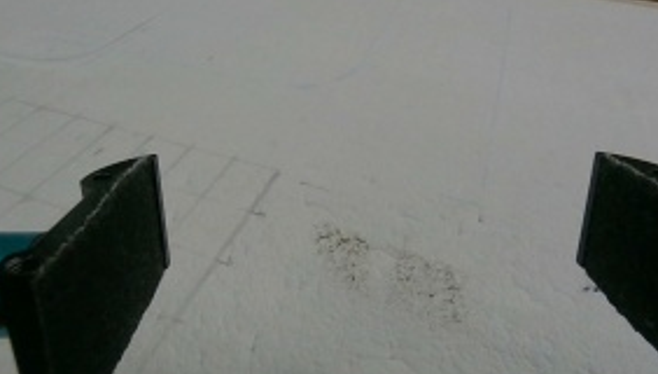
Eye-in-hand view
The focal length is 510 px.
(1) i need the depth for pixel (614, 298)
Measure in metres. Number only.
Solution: 0.091
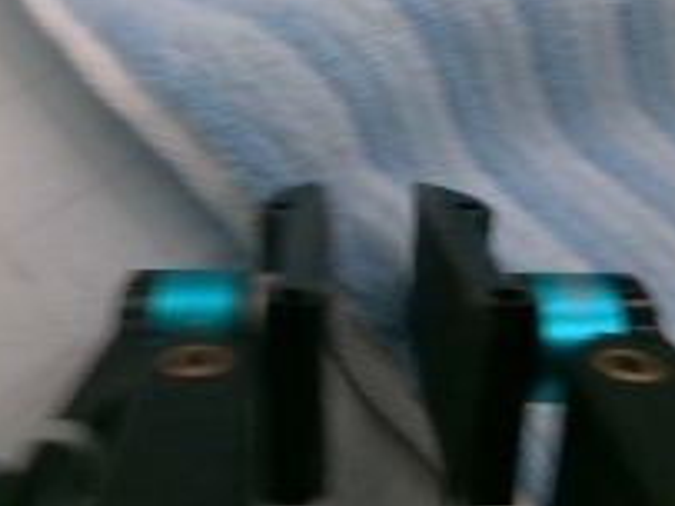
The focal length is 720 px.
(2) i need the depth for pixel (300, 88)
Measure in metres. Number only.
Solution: 0.108
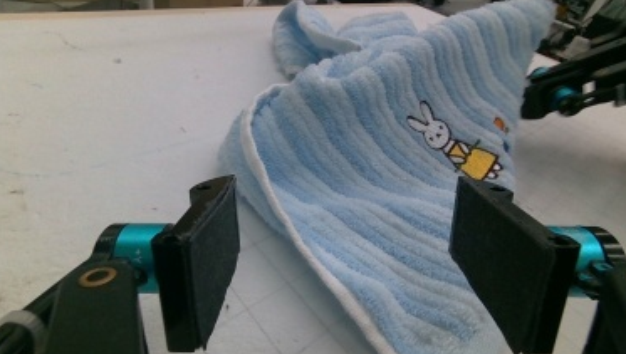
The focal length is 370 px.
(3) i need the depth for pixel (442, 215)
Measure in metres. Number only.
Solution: 0.177
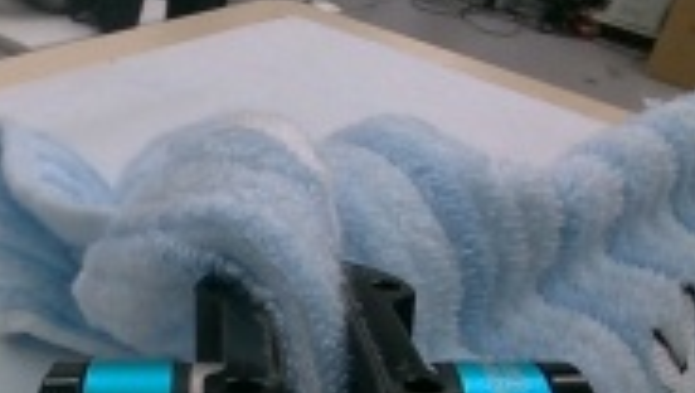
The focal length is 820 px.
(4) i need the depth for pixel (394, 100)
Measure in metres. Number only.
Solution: 0.515
